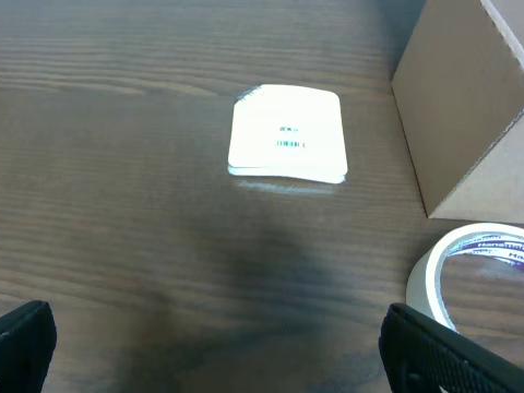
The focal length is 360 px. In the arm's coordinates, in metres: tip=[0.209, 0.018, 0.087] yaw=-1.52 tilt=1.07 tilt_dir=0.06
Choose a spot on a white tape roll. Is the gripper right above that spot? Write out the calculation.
White tape roll: at (503, 241)
Spot straight below the gripper: (217, 379)
Error right in the picture ≈ 0.156 m
Error up in the picture ≈ 0.064 m
Picture right, in the arm's axes = (cos(yaw), sin(yaw)) = (cos(-1.52), sin(-1.52)) = (0.051, -0.999)
Picture up, in the arm's axes = (-sin(yaw), cos(yaw)) = (0.999, 0.051)
Move = error right × picture right + error up × picture up = 0.156 × (0.051, -0.999) + 0.064 × (0.999, 0.051) = (0.072, -0.153) m
Target = tip + move = (0.209, 0.018) + (0.072, -0.153) = (0.281, -0.135) m
Distance to move = √(0.072² + (-0.153)²) = 0.169 m
Lined up (within 0.02 m)? 0.169 ≥ 0.02, so no
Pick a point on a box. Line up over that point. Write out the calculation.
Box: at (479, 114)
Spot straight below the gripper: (217, 379)
Error right in the picture ≈ 0.133 m
Error up in the picture ≈ 0.108 m
Picture right, in the arm's axes = (cos(yaw), sin(yaw)) = (cos(-1.52), sin(-1.52)) = (0.051, -0.999)
Picture up, in the arm's axes = (-sin(yaw), cos(yaw)) = (0.999, 0.051)
Move = error right × picture right + error up × picture up = 0.133 × (0.051, -0.999) + 0.108 × (0.999, 0.051) = (0.115, -0.127) m
Target = tip + move = (0.209, 0.018) + (0.115, -0.127) = (0.324, -0.109) m
Distance to move = √(0.115² + (-0.127)²) = 0.171 m
Lined up to begin with (within 0.02 m)? 0.171 ≥ 0.02, so no
